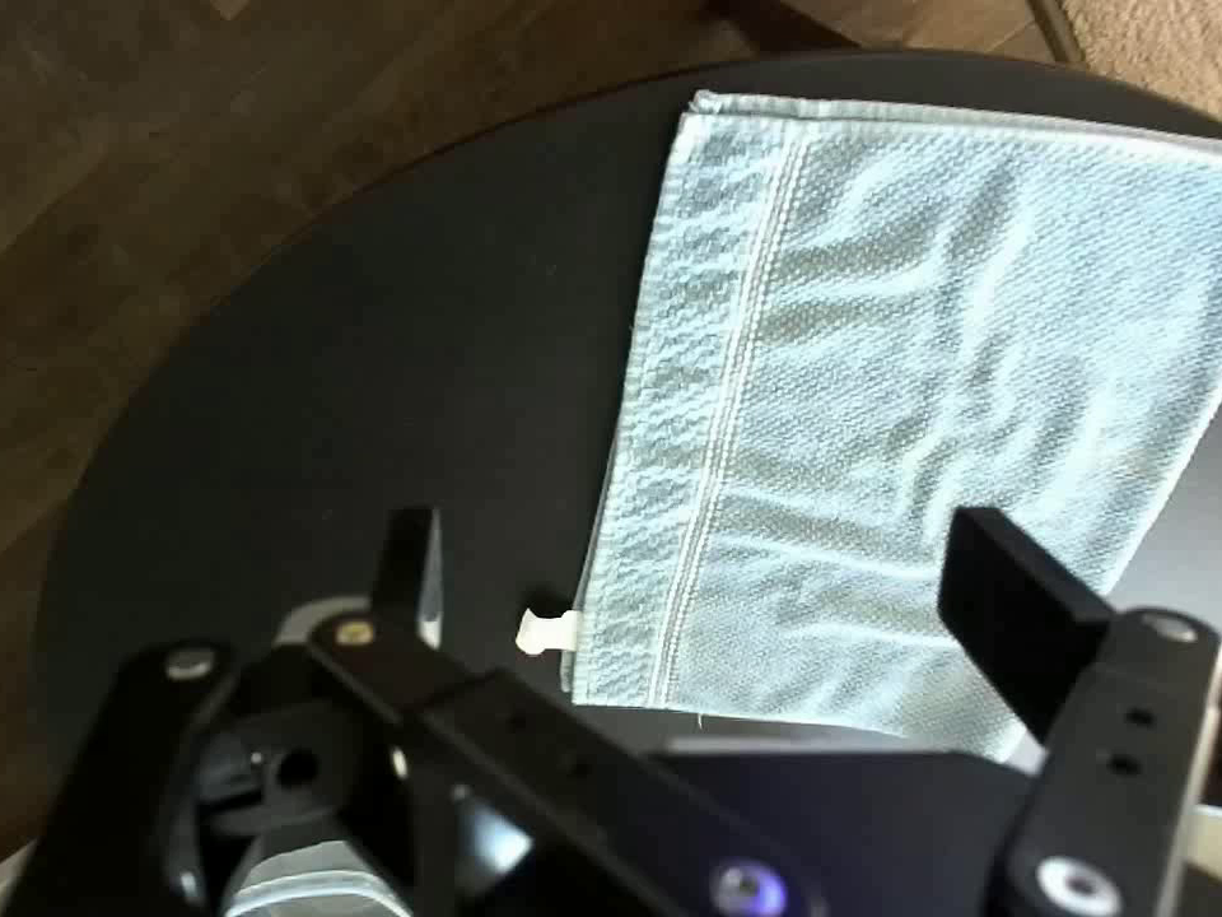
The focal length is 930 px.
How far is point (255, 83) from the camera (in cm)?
115.9
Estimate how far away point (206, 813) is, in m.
0.101
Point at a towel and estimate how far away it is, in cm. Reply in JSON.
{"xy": [912, 409], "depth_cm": 53.4}
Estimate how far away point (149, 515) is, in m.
0.581
